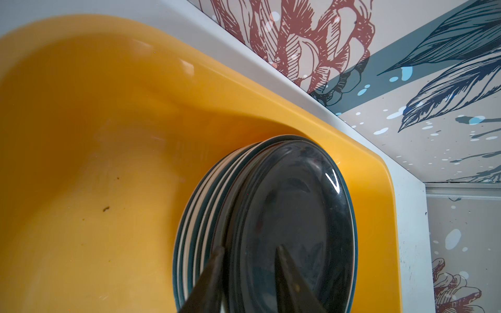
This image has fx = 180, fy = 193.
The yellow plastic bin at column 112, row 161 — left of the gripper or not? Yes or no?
Yes.
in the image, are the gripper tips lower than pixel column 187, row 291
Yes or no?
No.
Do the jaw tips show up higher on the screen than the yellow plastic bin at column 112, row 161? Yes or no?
No.
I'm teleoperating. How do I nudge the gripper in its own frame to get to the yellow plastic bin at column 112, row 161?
9.7 cm left / 2.6 cm up / 5.0 cm forward.
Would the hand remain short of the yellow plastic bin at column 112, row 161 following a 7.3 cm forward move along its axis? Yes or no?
No.
